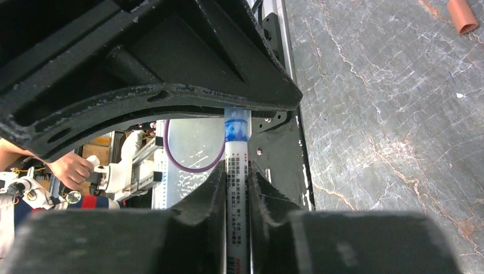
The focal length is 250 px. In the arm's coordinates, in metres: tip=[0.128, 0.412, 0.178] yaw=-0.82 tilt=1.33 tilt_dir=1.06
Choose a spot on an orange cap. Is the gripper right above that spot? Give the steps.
Orange cap: at (462, 13)
Spot straight below the gripper: (368, 184)
Gap right in the image ≈ 0.103 m
Gap up in the image ≈ 0.131 m
Image right, in the arm's axes = (cos(yaw), sin(yaw)) = (cos(-0.82), sin(-0.82)) = (0.682, -0.731)
Image up, in the arm's axes = (-sin(yaw), cos(yaw)) = (0.731, 0.682)
Move = gap right × image right + gap up × image up = 0.103 × (0.682, -0.731) + 0.131 × (0.731, 0.682) = (0.166, 0.014) m
Target = tip + move = (0.128, 0.412) + (0.166, 0.014) = (0.294, 0.426) m
Distance to move = √(0.166² + 0.014²) = 0.167 m
Lined up (within 0.02 m)? 0.167 ≥ 0.02, so no
